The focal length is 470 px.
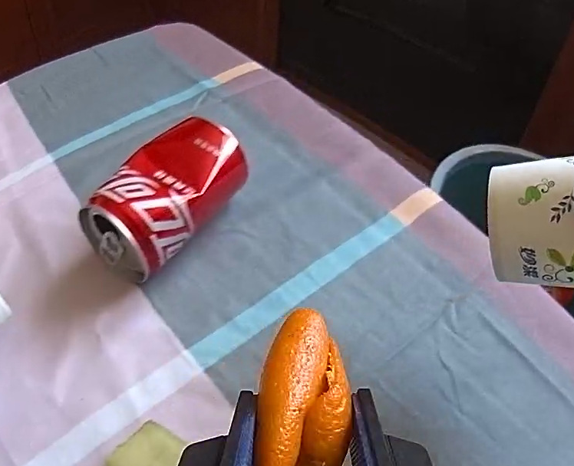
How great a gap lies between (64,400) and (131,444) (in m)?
0.049

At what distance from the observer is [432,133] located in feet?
2.929

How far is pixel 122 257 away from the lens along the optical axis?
0.247 meters

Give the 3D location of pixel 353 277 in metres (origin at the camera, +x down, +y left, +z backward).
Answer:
(0.025, -0.038, -0.271)

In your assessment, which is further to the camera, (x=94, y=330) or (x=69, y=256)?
(x=69, y=256)

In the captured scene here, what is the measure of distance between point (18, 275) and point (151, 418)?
0.131 m

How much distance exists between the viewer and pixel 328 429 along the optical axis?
10.3 centimetres

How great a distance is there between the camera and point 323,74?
1.035m

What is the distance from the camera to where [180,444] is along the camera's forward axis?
0.652 feet

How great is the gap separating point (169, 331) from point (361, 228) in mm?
134

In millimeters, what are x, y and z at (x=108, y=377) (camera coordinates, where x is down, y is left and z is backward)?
(72, 93, -223)

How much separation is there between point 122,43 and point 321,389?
1.498 feet

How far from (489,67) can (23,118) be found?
692 mm

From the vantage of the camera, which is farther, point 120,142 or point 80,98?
point 80,98

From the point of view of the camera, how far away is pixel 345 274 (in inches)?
10.71

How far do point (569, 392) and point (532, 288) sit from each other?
7.3 cm

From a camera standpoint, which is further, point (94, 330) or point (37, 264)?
point (37, 264)

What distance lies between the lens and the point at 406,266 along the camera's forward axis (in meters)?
0.278

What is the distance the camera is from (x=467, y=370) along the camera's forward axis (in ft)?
0.768

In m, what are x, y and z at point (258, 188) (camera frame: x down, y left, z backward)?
(-0.030, 0.019, -0.315)

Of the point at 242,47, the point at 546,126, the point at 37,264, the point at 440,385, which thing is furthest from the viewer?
the point at 242,47

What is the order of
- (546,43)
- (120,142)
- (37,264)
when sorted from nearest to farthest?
1. (37,264)
2. (120,142)
3. (546,43)

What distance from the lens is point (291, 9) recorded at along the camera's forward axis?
38.59 inches
